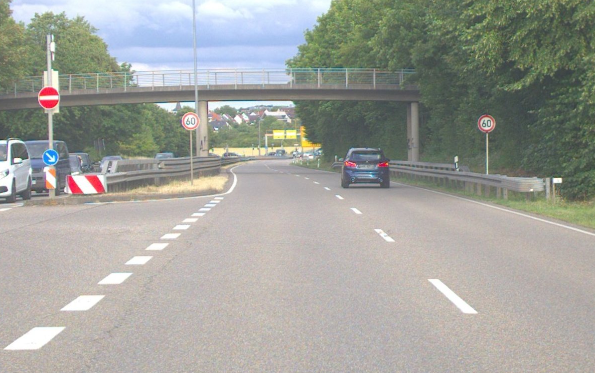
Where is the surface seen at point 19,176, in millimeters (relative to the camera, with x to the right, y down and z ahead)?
(-8155, -299, 50135)

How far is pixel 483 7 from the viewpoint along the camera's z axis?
50.4 metres

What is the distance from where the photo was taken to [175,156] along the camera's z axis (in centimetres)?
6905

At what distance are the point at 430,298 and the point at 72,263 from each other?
21.2 ft

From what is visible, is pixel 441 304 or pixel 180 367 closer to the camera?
pixel 180 367

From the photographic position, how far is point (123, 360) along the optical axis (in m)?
12.1

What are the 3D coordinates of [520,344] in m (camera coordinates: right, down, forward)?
(1.73, 1.21, 13.22)

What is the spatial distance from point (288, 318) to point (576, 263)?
806cm

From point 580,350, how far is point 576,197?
3189 centimetres

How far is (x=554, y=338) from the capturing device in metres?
13.7

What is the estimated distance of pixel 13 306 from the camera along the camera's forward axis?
1630 cm

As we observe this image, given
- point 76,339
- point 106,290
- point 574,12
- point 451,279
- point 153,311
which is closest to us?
point 76,339

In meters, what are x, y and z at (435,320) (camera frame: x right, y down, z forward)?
(1.21, 1.17, 15.04)

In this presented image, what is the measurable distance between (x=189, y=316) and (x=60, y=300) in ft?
6.69

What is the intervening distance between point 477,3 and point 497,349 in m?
38.4

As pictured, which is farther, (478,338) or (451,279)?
(451,279)

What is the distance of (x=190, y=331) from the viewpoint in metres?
14.0

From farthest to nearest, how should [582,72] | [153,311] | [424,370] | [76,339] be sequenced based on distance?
[582,72], [153,311], [76,339], [424,370]

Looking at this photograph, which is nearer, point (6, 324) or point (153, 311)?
point (6, 324)

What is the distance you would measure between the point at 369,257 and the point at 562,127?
34.2 meters

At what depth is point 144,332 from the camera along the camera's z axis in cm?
1394

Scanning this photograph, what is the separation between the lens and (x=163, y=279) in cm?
1953

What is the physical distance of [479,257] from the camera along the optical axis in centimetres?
2336
